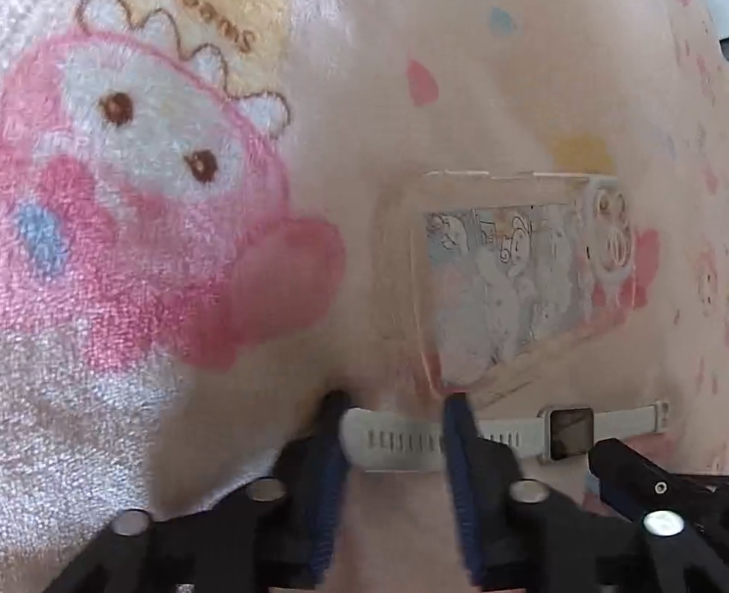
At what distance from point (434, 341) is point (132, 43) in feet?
0.33

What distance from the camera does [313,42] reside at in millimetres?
97

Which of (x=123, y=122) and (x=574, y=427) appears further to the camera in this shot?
(x=574, y=427)

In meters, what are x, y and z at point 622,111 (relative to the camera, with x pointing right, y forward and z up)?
(0.136, 0.197, 0.099)

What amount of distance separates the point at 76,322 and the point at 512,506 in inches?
3.23

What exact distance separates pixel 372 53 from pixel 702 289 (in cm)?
32.7

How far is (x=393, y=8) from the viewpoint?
4.56 inches

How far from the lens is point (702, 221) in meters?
0.30

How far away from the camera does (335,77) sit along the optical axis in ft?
0.33

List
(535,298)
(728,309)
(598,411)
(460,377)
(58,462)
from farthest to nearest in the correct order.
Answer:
(728,309) > (598,411) > (535,298) > (460,377) > (58,462)

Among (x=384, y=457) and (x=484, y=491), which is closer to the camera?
(x=484, y=491)

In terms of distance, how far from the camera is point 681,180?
0.25m

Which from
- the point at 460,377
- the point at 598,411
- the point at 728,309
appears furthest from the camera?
the point at 728,309

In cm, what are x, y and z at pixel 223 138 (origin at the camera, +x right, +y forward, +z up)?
(-2.8, 8.2, 3.1)

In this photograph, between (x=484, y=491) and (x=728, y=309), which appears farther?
(x=728, y=309)

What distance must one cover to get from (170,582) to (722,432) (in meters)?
0.48

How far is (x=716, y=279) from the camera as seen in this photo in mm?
330

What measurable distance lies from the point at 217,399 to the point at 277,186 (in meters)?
0.04

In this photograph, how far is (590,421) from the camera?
0.550ft

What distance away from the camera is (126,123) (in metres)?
0.07

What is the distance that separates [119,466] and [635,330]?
0.22 meters

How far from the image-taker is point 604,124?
0.613ft

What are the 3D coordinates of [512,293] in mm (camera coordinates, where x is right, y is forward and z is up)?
(47, 137, 1)
